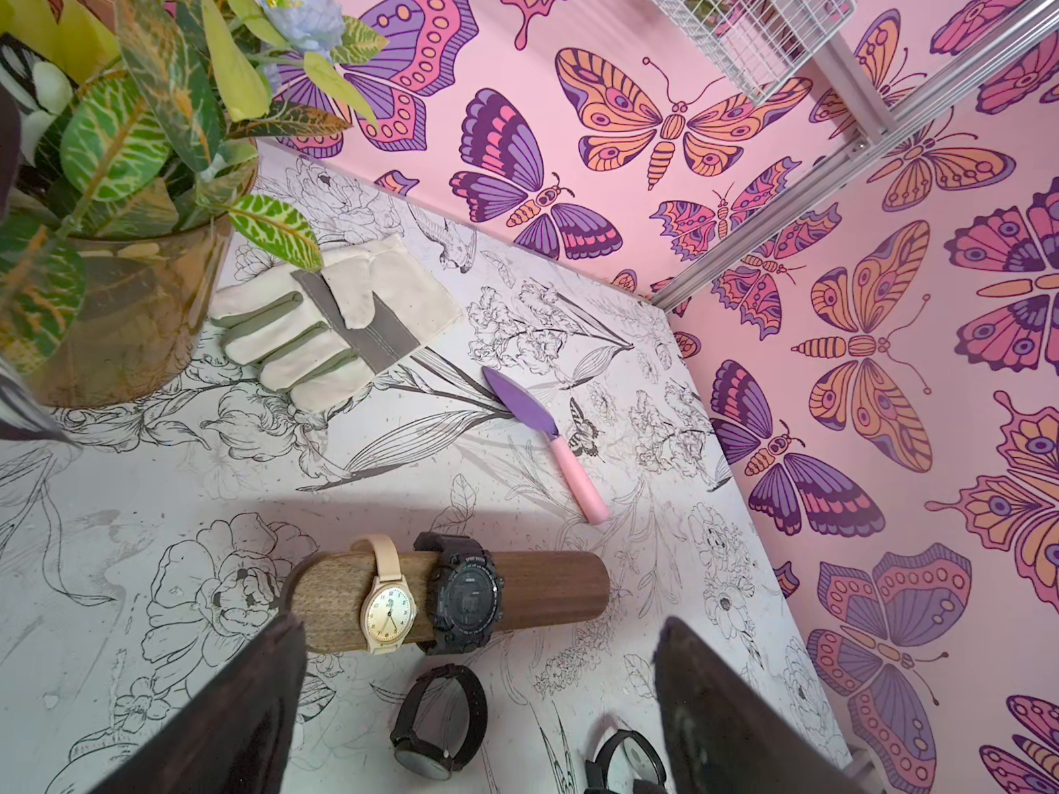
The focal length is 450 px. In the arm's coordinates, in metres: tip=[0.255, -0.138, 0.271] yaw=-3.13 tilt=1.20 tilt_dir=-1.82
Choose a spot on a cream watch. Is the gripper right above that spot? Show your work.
Cream watch: at (389, 611)
Going straight down, the gripper lands at: (241, 709)
Gap right in the image ≈ 0.050 m
Gap up in the image ≈ 0.041 m
Image right, in the arm's axes = (cos(yaw), sin(yaw)) = (cos(-3.13), sin(-3.13)) = (-1.000, -0.012)
Image up, in the arm's axes = (-sin(yaw), cos(yaw)) = (0.012, -1.000)
Move = gap right × image right + gap up × image up = 0.050 × (-1.000, -0.012) + 0.041 × (0.012, -1.000) = (-0.050, -0.042) m
New position = tip + move = (0.255, -0.138) + (-0.050, -0.042) = (0.205, -0.180) m
Length of the move = √((-0.050)² + (-0.042)²) = 0.065 m
Lined up (within 0.02 m)? 0.065 ≥ 0.02, so no
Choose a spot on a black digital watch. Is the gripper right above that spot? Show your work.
Black digital watch: at (465, 605)
Going straight down, the gripper lands at: (241, 709)
Gap right in the image ≈ 0.098 m
Gap up in the image ≈ 0.049 m
Image right, in the arm's axes = (cos(yaw), sin(yaw)) = (cos(-3.13), sin(-3.13)) = (-1.000, -0.012)
Image up, in the arm's axes = (-sin(yaw), cos(yaw)) = (0.012, -1.000)
Move = gap right × image right + gap up × image up = 0.098 × (-1.000, -0.012) + 0.049 × (0.012, -1.000) = (-0.097, -0.050) m
New position = tip + move = (0.255, -0.138) + (-0.097, -0.050) = (0.158, -0.188) m
Length of the move = √((-0.097)² + (-0.050)²) = 0.109 m
Lined up (within 0.02 m)? 0.109 ≥ 0.02, so no
